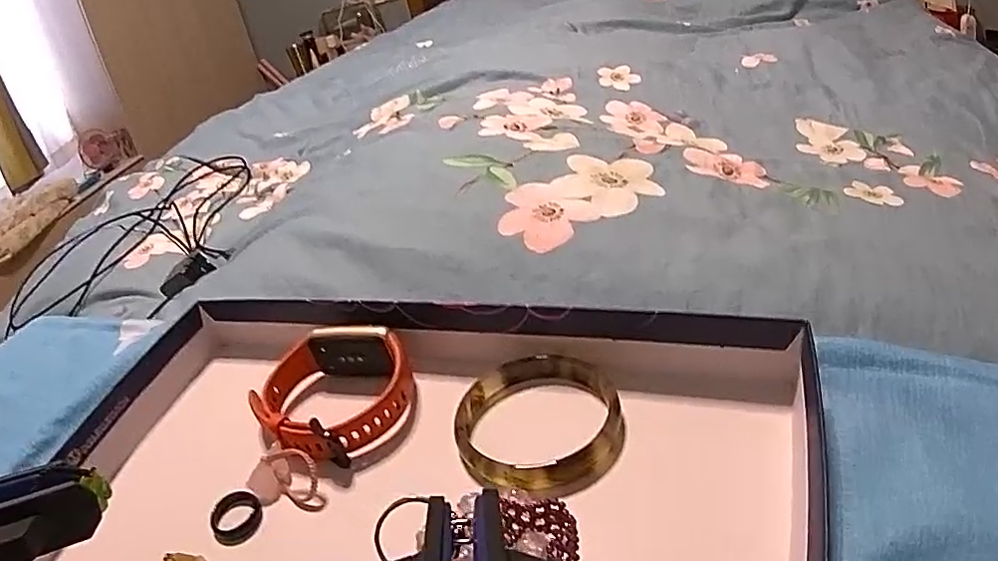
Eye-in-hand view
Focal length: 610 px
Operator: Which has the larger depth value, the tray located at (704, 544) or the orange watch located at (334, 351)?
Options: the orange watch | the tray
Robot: the orange watch
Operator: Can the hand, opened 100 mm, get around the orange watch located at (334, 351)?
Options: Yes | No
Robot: Yes
